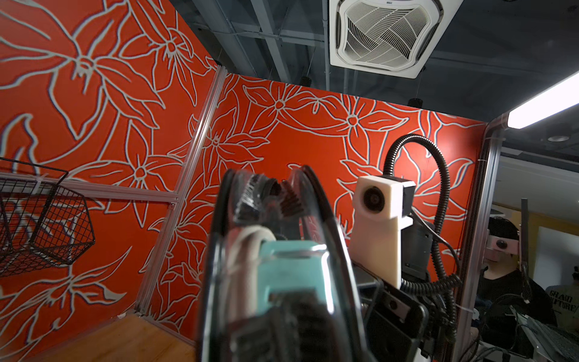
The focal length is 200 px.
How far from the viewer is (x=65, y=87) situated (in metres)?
0.437

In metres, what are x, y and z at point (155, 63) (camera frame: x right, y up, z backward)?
(-0.416, 0.316, -0.611)

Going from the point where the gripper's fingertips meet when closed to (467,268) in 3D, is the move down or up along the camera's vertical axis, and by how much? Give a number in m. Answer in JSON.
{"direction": "down", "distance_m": 0.203}

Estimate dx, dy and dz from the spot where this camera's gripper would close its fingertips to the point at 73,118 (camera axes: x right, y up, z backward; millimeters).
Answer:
(-503, 171, -369)

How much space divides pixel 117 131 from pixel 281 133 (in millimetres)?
502

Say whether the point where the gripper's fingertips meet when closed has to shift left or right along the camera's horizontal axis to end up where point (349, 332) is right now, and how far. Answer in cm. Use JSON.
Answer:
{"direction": "right", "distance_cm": 1.8}

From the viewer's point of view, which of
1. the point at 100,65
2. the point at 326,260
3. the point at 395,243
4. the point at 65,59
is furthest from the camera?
the point at 100,65

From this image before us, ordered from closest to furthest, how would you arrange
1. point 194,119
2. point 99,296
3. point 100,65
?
point 100,65
point 99,296
point 194,119

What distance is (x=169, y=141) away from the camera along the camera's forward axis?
733 mm

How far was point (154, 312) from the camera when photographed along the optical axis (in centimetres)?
77.7

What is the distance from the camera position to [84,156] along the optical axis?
50.2 cm

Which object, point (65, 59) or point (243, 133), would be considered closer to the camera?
point (65, 59)

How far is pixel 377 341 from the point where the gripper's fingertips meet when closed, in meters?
0.093

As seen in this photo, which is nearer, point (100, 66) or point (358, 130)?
point (100, 66)

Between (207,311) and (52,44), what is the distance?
0.634 meters

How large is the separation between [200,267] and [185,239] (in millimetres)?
117

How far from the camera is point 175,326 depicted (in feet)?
2.469

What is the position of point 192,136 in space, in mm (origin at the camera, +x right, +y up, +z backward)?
(-413, 151, -836)

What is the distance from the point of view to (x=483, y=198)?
1.977 ft

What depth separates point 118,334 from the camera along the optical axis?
606 mm

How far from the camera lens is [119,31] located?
1.657ft

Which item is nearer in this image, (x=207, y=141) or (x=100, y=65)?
(x=100, y=65)

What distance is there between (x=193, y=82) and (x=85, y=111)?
1.197ft

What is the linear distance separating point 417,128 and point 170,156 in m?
0.889

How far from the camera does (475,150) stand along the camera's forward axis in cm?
65.5

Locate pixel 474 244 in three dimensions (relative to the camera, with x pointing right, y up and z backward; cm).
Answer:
(52.6, -18.9, -58.8)

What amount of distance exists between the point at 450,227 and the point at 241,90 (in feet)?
2.942
